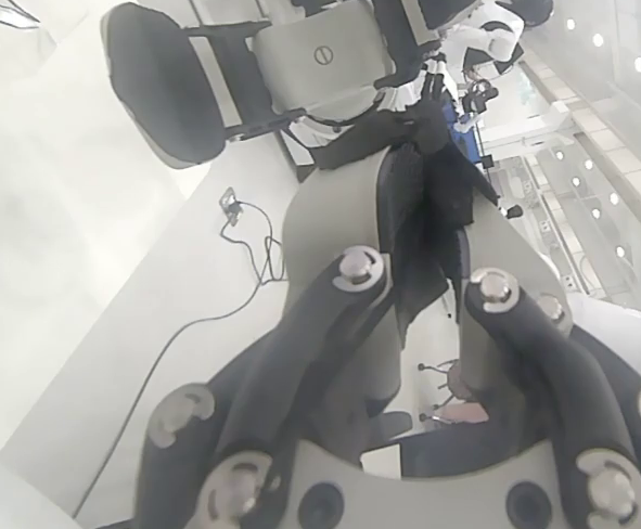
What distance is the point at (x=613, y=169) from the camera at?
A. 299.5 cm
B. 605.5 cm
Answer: B
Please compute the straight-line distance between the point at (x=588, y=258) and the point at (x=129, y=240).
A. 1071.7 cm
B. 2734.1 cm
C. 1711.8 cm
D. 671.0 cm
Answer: D
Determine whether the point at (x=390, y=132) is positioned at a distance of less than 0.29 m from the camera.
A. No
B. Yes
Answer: B
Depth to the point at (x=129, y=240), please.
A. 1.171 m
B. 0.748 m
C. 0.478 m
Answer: C
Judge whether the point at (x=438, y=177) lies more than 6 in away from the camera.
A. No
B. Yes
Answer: A
